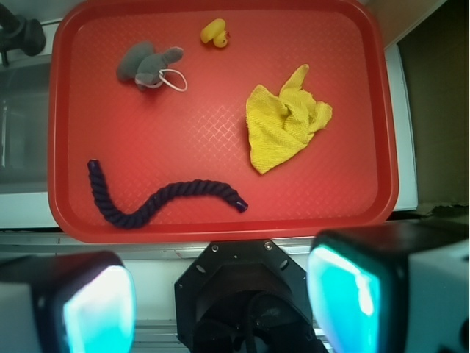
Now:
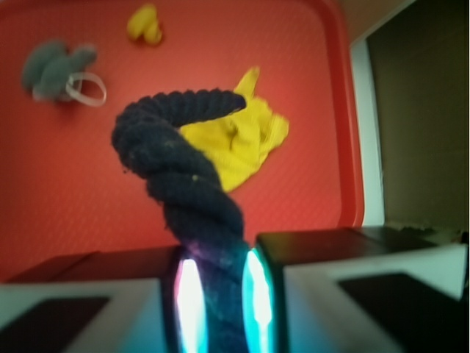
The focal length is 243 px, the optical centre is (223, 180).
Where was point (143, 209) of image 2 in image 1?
[207, 177]
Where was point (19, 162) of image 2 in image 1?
[110, 135]
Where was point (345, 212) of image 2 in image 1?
[382, 191]
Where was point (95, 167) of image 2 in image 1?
[171, 141]
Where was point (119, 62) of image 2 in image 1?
[193, 60]
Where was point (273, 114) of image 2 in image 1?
[318, 102]
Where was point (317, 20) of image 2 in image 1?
[355, 28]
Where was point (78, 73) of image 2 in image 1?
[164, 67]
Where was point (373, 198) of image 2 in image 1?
[408, 183]
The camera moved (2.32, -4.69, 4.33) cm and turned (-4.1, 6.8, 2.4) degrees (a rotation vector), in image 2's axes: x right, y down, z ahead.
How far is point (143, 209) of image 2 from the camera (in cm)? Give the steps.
In image 1: (207, 177)
Lens distortion: small
With the camera's turn undone = (207, 177) rotated by (4.1, -6.8, -2.4) degrees = (177, 161)
Disparity in y = 161 - 209 = -48 px
Pixels from centre = 161 - 180 = -19 px
Depth = (focal length * move down - pixels from centre * move ahead) / disparity = (243 * (-4.69) - (-19) * 4.33) / (-48) = (-1139.67 - (-82.27)) / (-48) = -1057.4 / (-48) = 22.0 cm
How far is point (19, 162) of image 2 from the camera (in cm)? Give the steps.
In image 1: (110, 135)
Lens distortion: too large to triangulate
Depth by eye ≈ 20.3 cm
